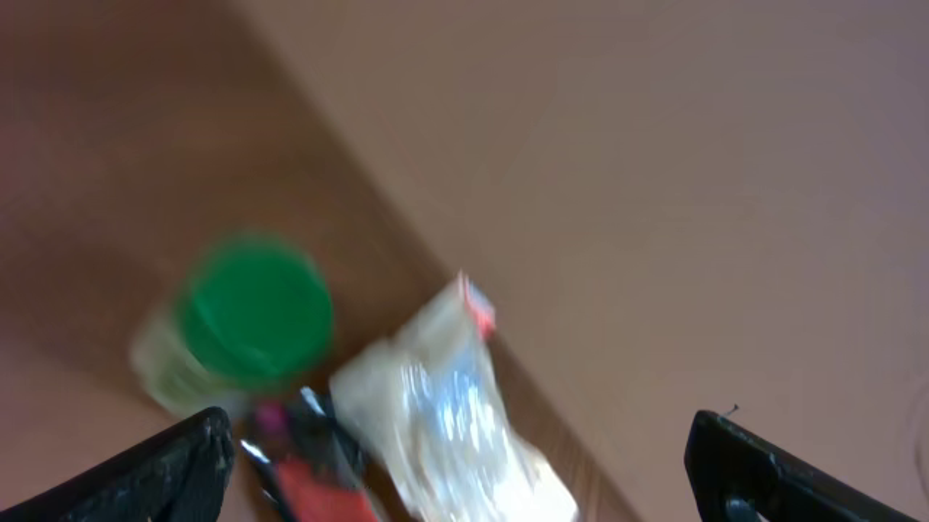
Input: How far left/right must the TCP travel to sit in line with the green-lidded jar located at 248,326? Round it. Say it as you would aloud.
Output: Left: ten centimetres
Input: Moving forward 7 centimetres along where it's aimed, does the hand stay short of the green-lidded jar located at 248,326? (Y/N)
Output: Y
